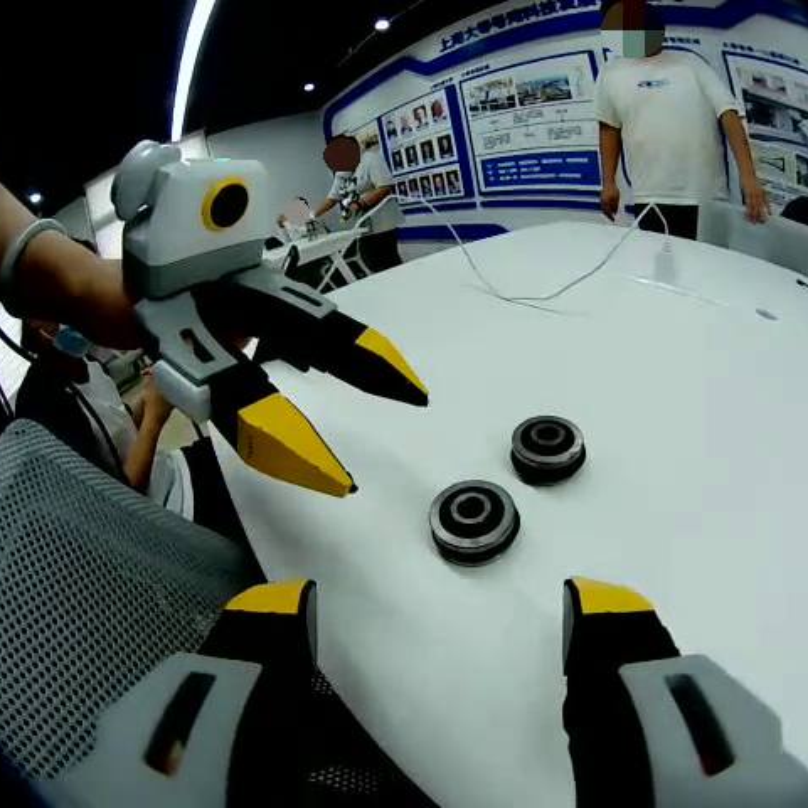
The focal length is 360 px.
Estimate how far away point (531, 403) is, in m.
0.26
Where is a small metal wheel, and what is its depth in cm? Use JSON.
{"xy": [475, 522], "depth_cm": 15.6}
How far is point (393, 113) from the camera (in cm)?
248.4
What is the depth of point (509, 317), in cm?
39.5
